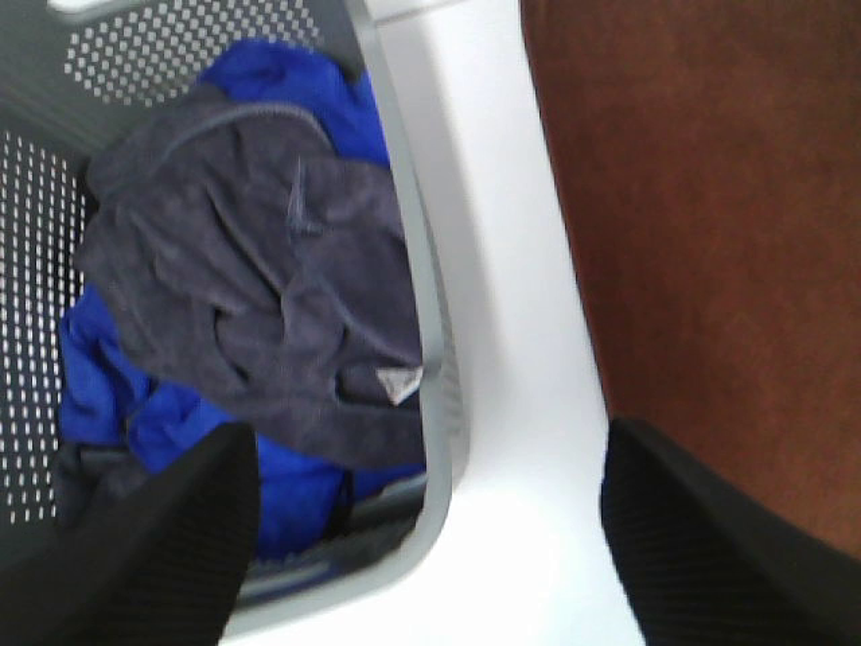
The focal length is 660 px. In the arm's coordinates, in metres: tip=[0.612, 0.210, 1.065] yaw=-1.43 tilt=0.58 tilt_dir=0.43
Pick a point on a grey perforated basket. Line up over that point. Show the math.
Grey perforated basket: at (82, 77)
Going straight down, the gripper lands at: (506, 433)
Error right in the image ~ -0.283 m
Error up in the image ~ 0.236 m
Image right, in the arm's axes = (cos(yaw), sin(yaw)) = (cos(-1.43), sin(-1.43)) = (0.140, -0.990)
Image up, in the arm's axes = (-sin(yaw), cos(yaw)) = (0.990, 0.140)
Move = error right * image right + error up * image up = -0.283 * (0.140, -0.990) + 0.236 * (0.990, 0.140) = (0.194, 0.313) m
Goal = tip + move = (0.612, 0.210) + (0.194, 0.313) = (0.806, 0.523) m
Distance to move = sqrt(0.194**2 + 0.313**2) = 0.368 m
Lined up before moving (within 0.02 m)? 0.368 >= 0.02, so no
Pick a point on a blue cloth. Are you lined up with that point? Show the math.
Blue cloth: at (258, 70)
Going straight down, the gripper lands at: (506, 433)
Error right in the image ~ -0.168 m
Error up in the image ~ 0.248 m
Image right, in the arm's axes = (cos(yaw), sin(yaw)) = (cos(-1.43), sin(-1.43)) = (0.140, -0.990)
Image up, in the arm's axes = (-sin(yaw), cos(yaw)) = (0.990, 0.140)
Move = error right * image right + error up * image up = -0.168 * (0.140, -0.990) + 0.248 * (0.990, 0.140) = (0.222, 0.201) m
Goal = tip + move = (0.612, 0.210) + (0.222, 0.201) = (0.834, 0.411) m
Distance to move = sqrt(0.222**2 + 0.201**2) = 0.299 m
Lined up (within 0.02 m)? 0.299 >= 0.02, so no
